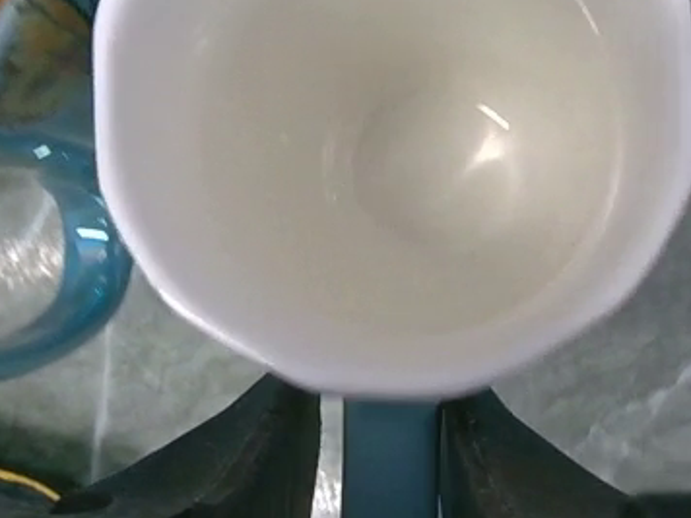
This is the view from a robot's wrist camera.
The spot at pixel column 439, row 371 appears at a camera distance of 98 millimetres.
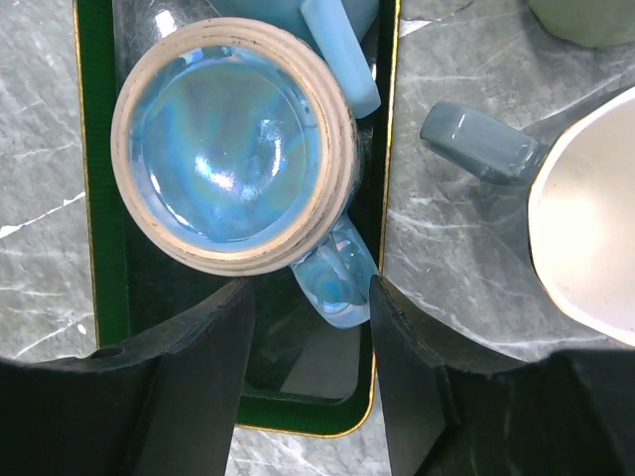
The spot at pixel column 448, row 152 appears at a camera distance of 139 millimetres.
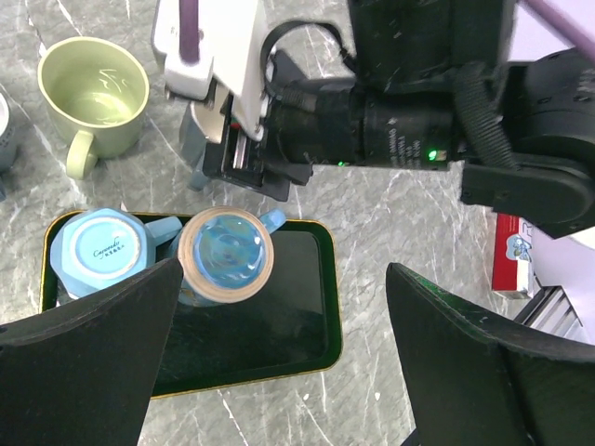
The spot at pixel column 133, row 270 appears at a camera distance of 274 millimetres.
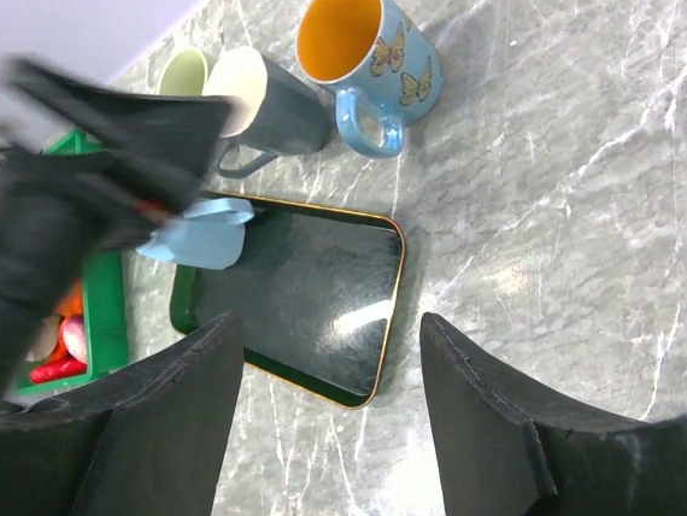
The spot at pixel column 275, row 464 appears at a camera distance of 512 millimetres.
